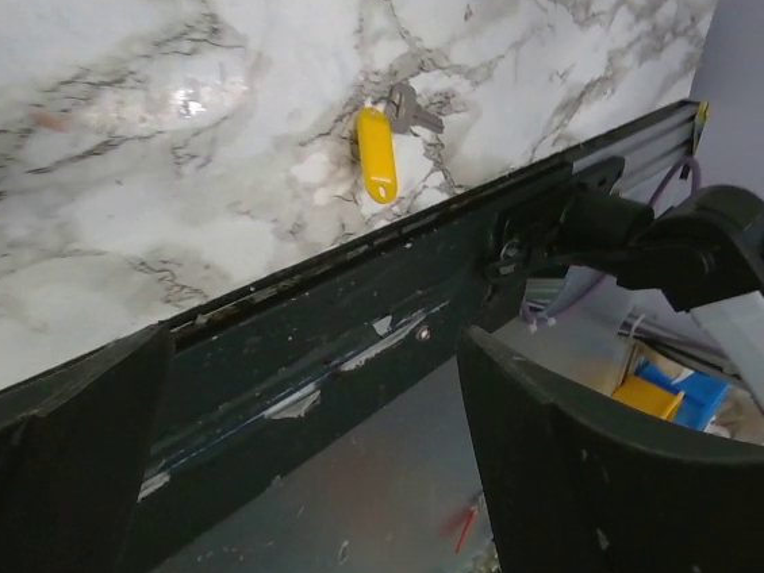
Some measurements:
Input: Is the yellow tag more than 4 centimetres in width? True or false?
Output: False.
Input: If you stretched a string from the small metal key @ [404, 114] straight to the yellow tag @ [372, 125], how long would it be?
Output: Roughly 3.2 centimetres.
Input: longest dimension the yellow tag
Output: Roughly 4.7 centimetres.
